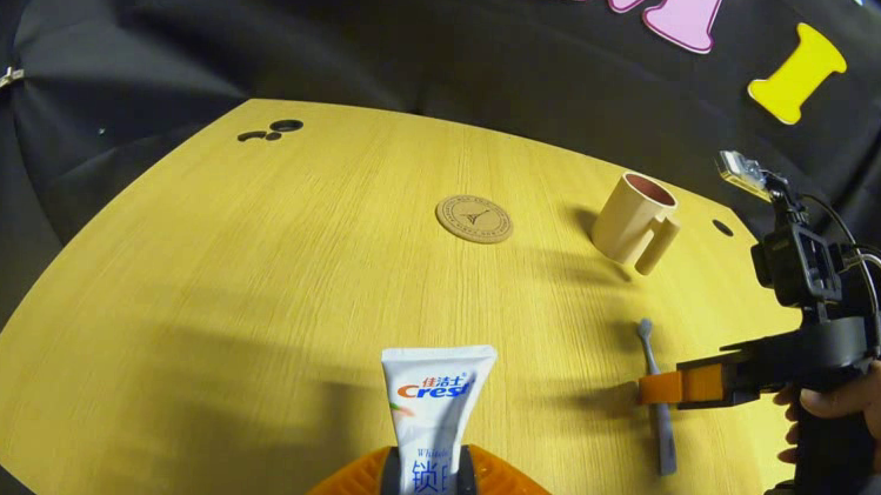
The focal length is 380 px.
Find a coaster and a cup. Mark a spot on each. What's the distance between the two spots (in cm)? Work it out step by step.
Coaster: at (474, 218), depth ≈ 42.2 cm
Cup: at (636, 227), depth ≈ 38.4 cm
Offset in the image plane ≈ 18.6 cm
Depth offset = 42.2 - 38.4 = 3.8 cm
Straight-line distance = sqrt(offset in the image plane^2 + depth offset^2) = sqrt(18.6^2 + 3.8^2) = 19.0 cm
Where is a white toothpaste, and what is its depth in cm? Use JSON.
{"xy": [438, 376], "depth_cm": 12.9}
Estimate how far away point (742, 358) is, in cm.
18.2
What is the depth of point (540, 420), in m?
0.253
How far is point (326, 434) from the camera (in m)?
0.213
